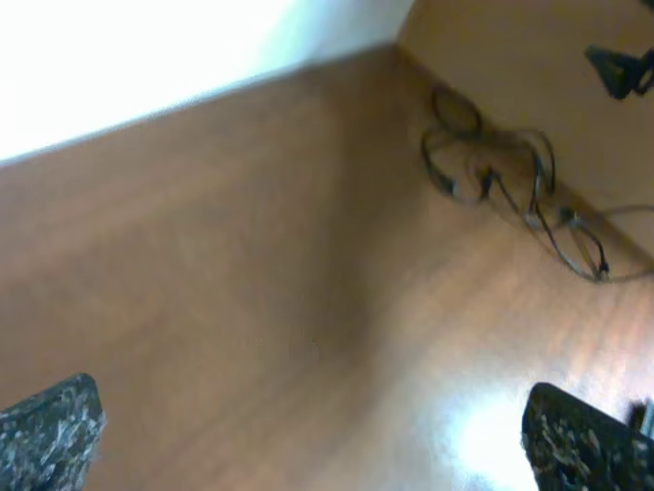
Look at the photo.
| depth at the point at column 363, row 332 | 53 centimeters |
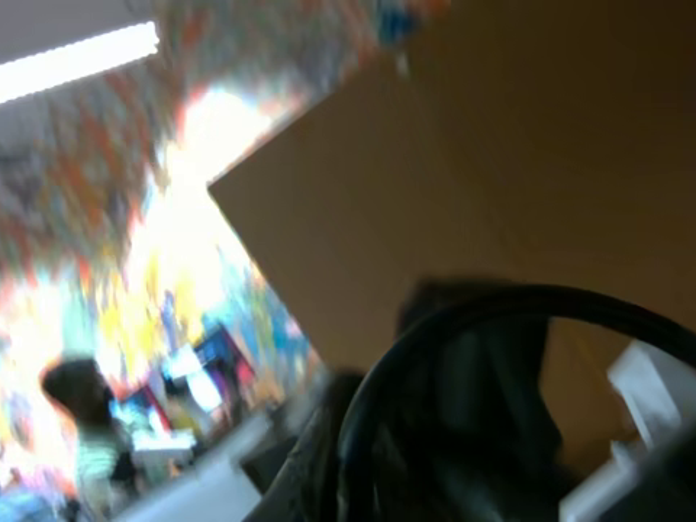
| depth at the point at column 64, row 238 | 263 centimeters |
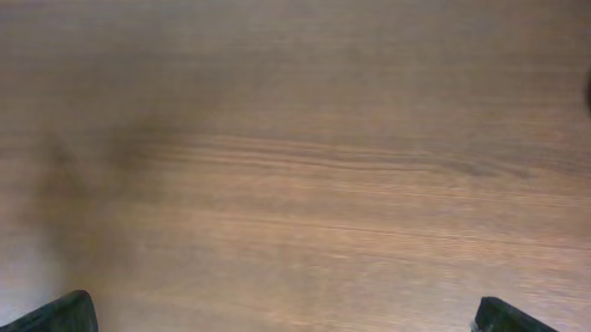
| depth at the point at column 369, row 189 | 46 centimeters |
